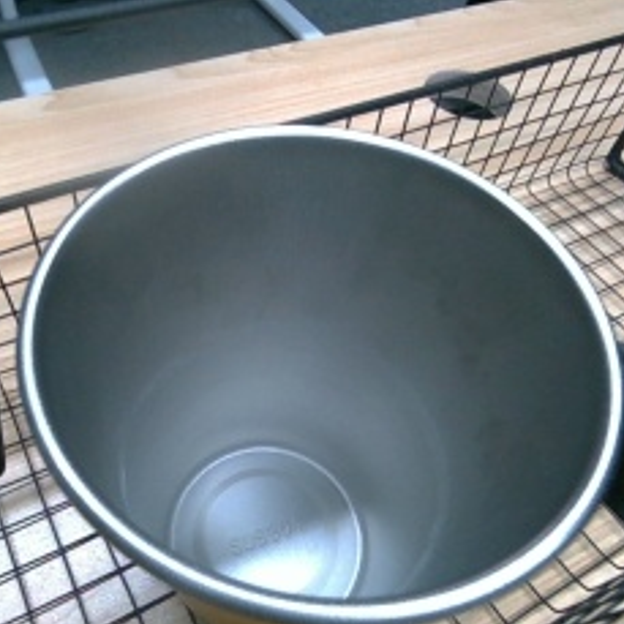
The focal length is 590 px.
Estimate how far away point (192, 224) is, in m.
0.118
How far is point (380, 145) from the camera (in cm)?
10.8
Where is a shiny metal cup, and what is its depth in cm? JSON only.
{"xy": [320, 377], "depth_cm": 15.4}
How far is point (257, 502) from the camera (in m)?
0.170
